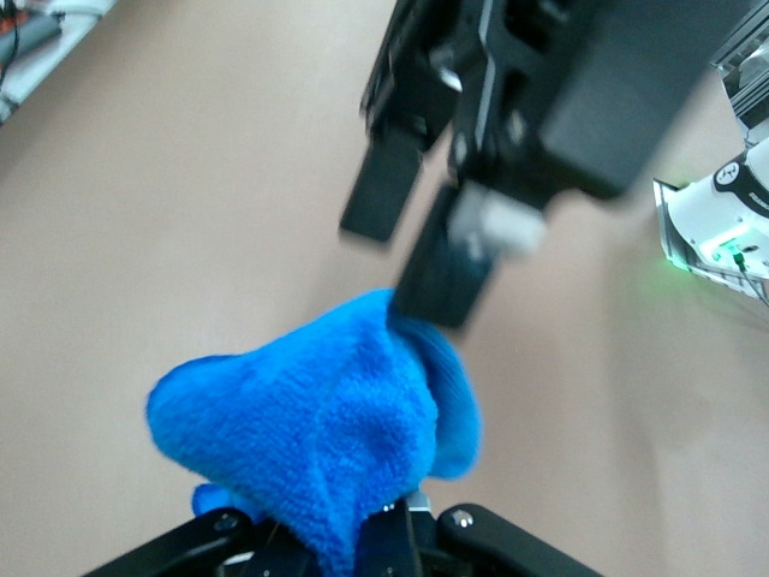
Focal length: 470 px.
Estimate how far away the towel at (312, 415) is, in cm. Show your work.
Physical size ≈ 4.9 cm
Edges: (282, 336), (358, 533)
Size in pixels = √((358 - 282)² + (533 - 336)²) = 211 px
Depth = focal length · physical size / size in pixels = 470 · 4.9 / 211 = 10.9 cm
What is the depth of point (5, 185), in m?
0.49
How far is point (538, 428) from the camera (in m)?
0.57
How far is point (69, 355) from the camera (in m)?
0.44
